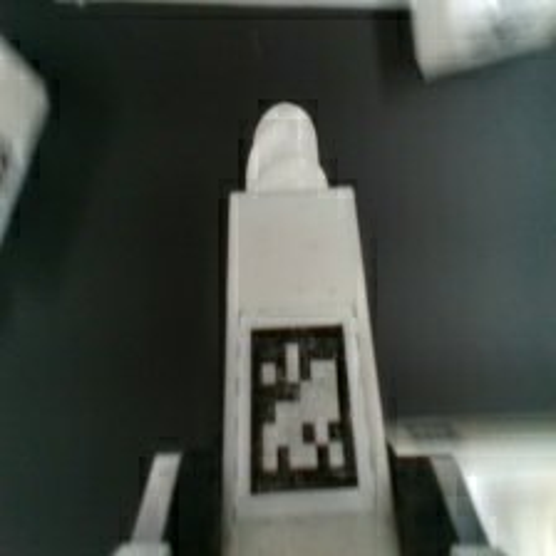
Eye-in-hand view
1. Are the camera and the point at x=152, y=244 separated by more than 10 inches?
No
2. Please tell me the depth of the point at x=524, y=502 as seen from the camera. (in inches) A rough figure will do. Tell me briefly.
The point at x=524, y=502 lies at roughly 7 inches from the camera.
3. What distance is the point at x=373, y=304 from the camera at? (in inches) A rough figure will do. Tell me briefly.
Looking through the camera, the point at x=373, y=304 is about 7 inches away.
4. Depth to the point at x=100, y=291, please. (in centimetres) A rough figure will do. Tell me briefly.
From where the picture was taken, the point at x=100, y=291 is about 18 centimetres away.
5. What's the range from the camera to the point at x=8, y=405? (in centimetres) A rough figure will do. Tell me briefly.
The point at x=8, y=405 is at a depth of 18 centimetres.
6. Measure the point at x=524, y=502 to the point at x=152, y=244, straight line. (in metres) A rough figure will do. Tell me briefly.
The distance from the point at x=524, y=502 to the point at x=152, y=244 is 0.18 metres.
